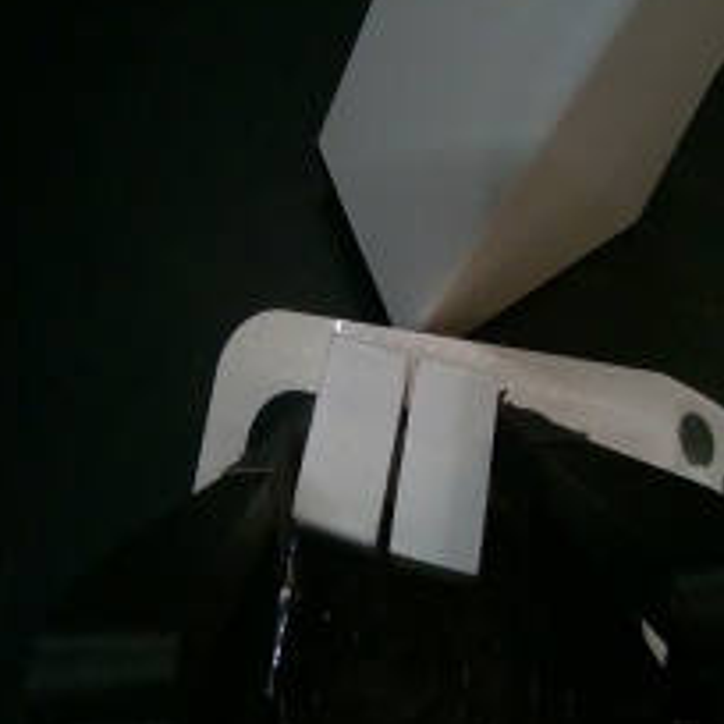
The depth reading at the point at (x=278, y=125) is 22 centimetres.
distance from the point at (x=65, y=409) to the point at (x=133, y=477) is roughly 3 centimetres
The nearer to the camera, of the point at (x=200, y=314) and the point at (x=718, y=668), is the point at (x=718, y=668).
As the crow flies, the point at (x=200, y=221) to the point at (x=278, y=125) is 4 centimetres.
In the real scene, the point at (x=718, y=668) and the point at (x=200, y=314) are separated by 17 centimetres, point to point.
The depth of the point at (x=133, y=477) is 19 centimetres.
